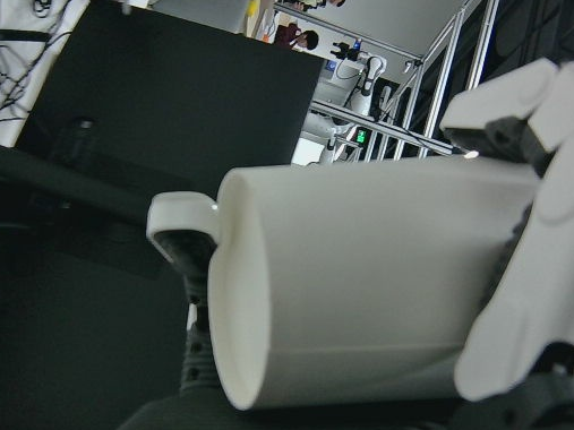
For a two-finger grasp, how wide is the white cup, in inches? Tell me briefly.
About 2.8 in.
